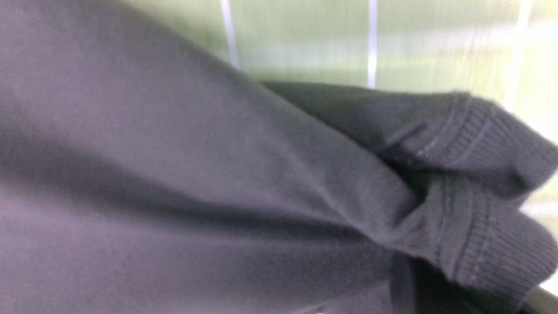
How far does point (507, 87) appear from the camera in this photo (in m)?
0.133

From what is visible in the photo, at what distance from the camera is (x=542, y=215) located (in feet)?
0.523

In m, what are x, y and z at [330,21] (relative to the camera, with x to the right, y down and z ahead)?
(0.014, -0.045, 0.125)

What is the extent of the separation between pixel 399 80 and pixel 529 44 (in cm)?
4.1

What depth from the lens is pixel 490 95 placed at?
135 mm

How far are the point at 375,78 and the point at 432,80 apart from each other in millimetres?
19

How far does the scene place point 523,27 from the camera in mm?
124

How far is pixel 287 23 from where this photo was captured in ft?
0.413

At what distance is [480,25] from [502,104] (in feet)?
0.097

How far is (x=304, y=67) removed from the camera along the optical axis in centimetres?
13.3

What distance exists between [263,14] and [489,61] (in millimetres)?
75

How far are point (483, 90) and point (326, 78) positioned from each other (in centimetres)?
5.3

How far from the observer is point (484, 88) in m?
0.134

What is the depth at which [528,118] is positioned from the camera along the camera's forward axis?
13.8 cm

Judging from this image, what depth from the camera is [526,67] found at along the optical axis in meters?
0.129

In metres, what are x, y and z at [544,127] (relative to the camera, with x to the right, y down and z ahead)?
(0.090, -0.013, 0.139)

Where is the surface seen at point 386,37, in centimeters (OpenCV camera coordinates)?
(3.2, -4.0, 12.6)
